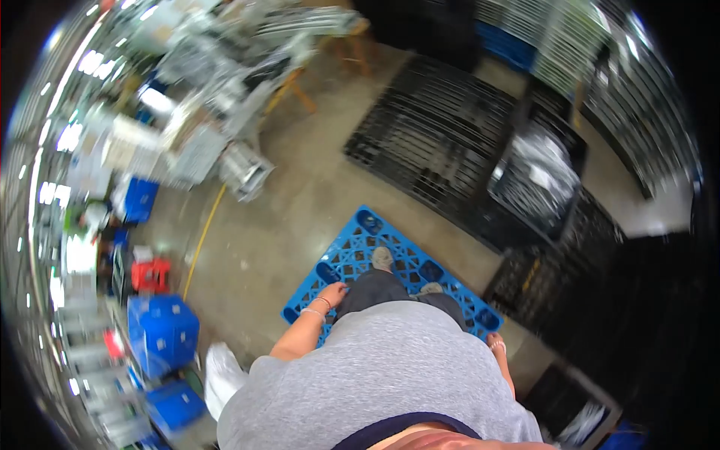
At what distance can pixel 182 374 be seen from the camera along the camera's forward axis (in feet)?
6.09

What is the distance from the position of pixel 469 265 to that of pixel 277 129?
5.757 ft

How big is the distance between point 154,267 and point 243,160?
2316 mm

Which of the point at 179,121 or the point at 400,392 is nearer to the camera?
the point at 400,392

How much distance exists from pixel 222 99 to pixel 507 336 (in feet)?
7.94

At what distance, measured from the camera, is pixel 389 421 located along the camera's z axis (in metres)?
0.15

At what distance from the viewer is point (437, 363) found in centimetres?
21.1

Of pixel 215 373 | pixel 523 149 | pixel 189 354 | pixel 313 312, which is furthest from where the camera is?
pixel 189 354

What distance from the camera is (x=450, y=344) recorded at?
9.19 inches

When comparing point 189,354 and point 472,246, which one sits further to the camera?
point 189,354

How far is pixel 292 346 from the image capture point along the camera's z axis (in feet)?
1.29

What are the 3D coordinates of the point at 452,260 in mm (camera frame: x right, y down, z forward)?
(597, 156, 1330)

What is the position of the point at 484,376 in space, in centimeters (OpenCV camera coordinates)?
(14.6, 16.1, 19.5)

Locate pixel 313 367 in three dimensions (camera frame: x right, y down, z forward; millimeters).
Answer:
(-43, 137, 208)

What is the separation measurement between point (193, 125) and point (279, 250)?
1180mm

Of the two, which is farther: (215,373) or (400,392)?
(215,373)

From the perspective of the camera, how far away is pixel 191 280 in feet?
6.89

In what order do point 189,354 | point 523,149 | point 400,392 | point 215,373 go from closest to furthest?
point 400,392 → point 523,149 → point 215,373 → point 189,354

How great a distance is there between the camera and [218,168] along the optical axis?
1.45 m

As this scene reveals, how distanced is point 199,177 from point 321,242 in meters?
1.08

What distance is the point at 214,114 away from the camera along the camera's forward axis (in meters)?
1.15

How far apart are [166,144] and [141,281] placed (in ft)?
6.38

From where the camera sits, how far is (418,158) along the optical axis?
1.36 meters
